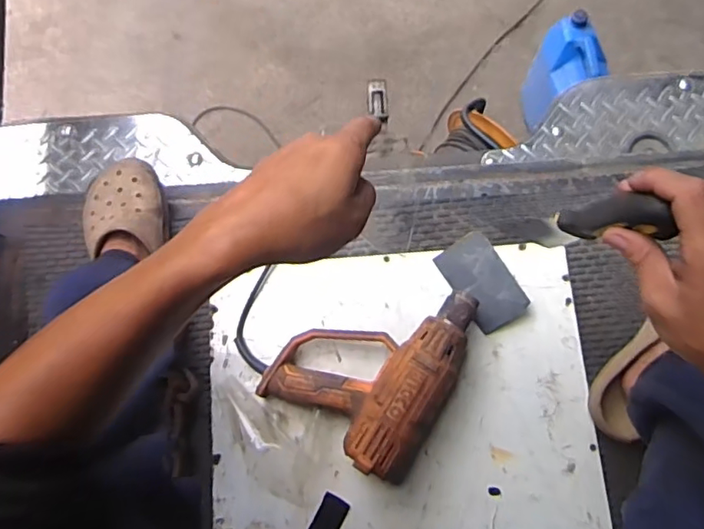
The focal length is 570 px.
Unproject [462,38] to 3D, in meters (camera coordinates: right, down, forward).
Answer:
(0.405, -0.826, 2.081)

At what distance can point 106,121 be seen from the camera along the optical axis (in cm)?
98.1

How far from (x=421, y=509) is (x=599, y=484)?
0.211m

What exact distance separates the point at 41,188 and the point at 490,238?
29.76 inches

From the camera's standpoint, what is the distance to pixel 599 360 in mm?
706

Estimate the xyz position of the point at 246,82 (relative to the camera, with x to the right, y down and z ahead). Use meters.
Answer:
(-0.332, -0.574, 1.795)

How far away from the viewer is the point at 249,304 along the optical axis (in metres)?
0.731

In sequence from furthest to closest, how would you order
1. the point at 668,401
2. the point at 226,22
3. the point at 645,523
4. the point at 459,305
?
the point at 226,22, the point at 459,305, the point at 668,401, the point at 645,523

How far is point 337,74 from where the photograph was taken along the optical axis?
1838 millimetres

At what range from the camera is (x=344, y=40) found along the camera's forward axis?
1852 millimetres

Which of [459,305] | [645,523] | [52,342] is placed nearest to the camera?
[52,342]

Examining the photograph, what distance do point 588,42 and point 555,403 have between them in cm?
111.1

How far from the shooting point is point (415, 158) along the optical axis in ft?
3.232

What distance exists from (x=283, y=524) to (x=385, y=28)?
165.5 cm

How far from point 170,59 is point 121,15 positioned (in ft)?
1.593

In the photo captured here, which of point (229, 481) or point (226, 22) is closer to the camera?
point (229, 481)

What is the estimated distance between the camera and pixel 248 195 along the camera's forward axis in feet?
0.987

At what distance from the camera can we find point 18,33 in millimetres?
2000

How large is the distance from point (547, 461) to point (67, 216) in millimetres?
723

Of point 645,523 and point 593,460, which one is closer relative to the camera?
point 645,523

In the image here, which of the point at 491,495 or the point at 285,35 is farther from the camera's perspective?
the point at 285,35

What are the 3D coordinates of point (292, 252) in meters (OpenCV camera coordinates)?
(-0.032, -0.007, 0.304)

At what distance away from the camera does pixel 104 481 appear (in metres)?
0.363
